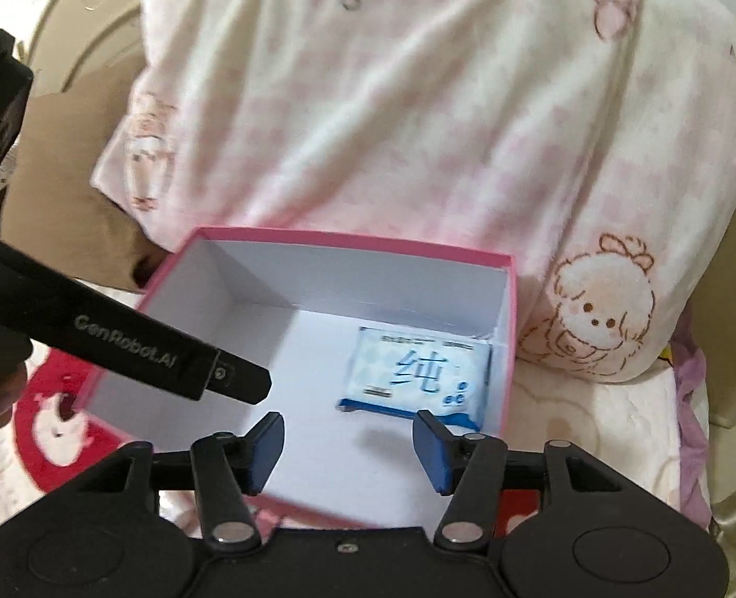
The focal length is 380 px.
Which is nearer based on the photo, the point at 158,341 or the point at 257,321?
the point at 158,341

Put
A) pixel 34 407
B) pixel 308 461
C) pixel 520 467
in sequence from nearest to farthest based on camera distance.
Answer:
1. pixel 520 467
2. pixel 308 461
3. pixel 34 407

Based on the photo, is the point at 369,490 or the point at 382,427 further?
the point at 382,427

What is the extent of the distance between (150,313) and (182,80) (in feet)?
0.748

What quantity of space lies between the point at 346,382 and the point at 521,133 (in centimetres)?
24.1

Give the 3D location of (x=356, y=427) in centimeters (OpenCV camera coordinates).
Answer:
(-0.9, 10.4, 30.6)

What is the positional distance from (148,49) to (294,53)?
0.660 ft

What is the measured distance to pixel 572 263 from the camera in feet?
0.887

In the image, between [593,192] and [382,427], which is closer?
[593,192]

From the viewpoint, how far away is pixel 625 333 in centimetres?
26.5

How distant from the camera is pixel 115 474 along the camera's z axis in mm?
68

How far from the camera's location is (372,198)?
32.5 cm

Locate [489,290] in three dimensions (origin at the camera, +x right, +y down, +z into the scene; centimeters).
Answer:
(9.6, -0.8, 29.9)

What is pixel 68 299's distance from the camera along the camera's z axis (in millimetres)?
76

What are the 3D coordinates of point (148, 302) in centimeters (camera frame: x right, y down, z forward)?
(-18.2, 0.0, 28.9)

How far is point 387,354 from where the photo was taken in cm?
33.4

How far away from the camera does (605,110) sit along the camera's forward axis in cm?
21.2

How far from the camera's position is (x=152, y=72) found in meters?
0.307

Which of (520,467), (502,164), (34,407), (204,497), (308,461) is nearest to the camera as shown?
(204,497)

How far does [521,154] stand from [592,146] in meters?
0.055

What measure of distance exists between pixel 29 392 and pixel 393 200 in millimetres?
497

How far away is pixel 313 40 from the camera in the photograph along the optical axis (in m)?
0.267

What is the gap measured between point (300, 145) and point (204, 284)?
0.534 feet
